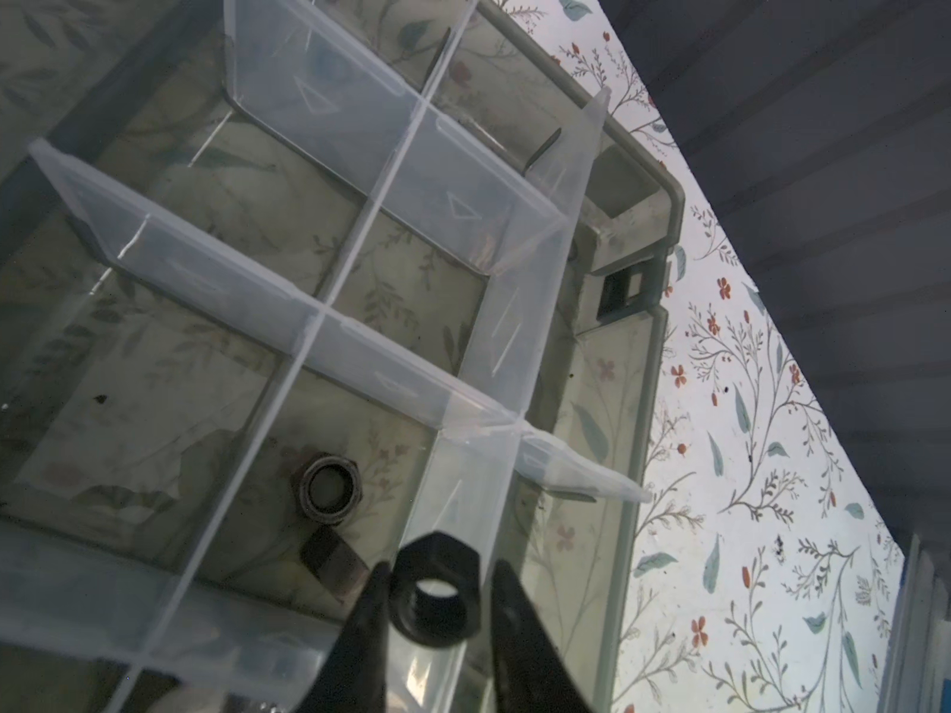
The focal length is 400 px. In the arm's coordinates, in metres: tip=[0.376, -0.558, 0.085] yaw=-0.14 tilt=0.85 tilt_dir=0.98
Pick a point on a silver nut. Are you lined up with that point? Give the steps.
Silver nut: pixel (328, 491)
Going straight down, the gripper lands at: (436, 588)
Error right in the image ≈ -0.014 m
Error up in the image ≈ 0.020 m
Image right, in the arm's axes = (cos(yaw), sin(yaw)) = (cos(-0.14), sin(-0.14)) = (0.990, -0.140)
Image up, in the arm's axes = (-sin(yaw), cos(yaw)) = (0.140, 0.990)
Move = error right × image right + error up × image up = -0.014 × (0.990, -0.140) + 0.020 × (0.140, 0.990) = (-0.011, 0.022) m
New position = tip + move = (0.376, -0.558) + (-0.011, 0.022) = (0.365, -0.536) m
Length of the move = √((-0.011)² + 0.022²) = 0.025 m
Lined up (within 0.02 m)? 0.025 ≥ 0.02, so no
